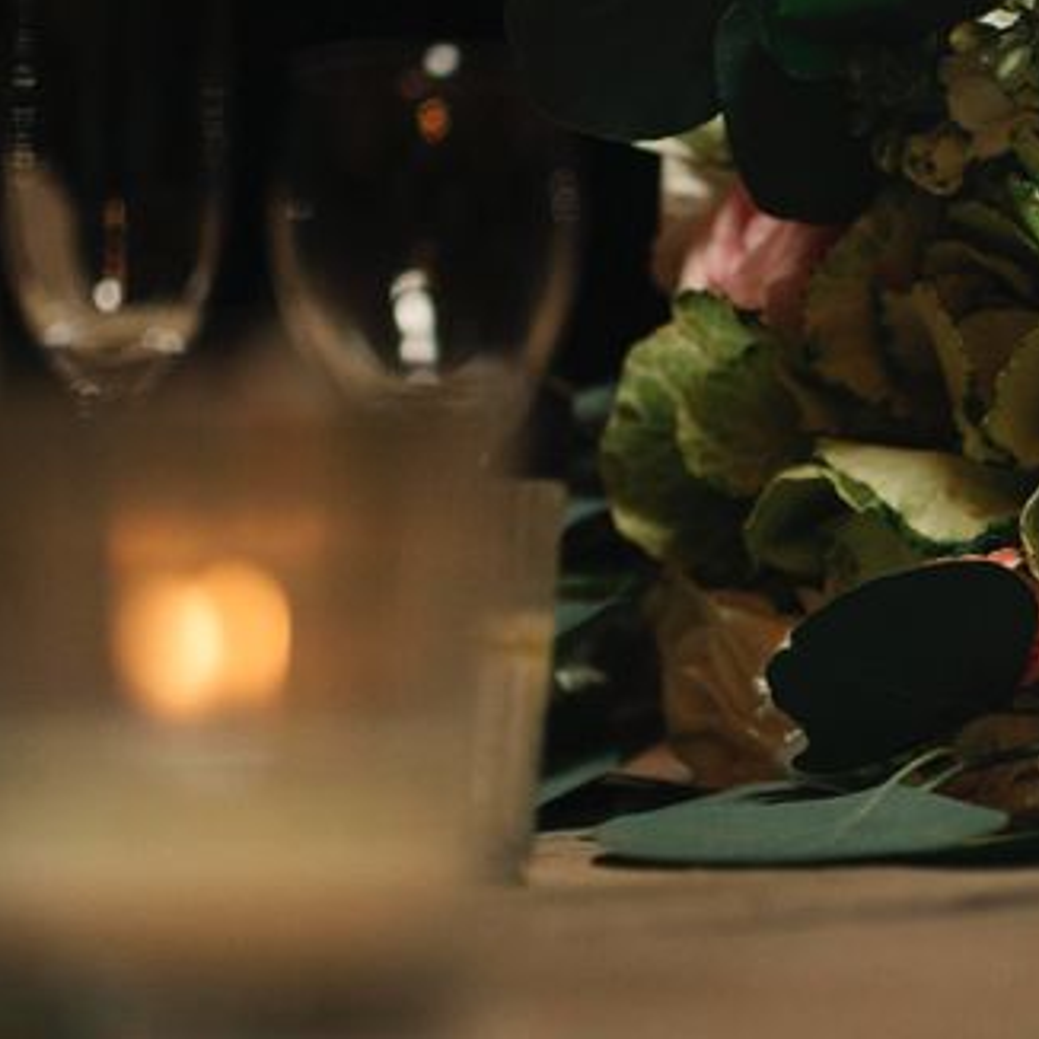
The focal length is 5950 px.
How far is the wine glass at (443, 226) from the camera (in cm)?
148.4
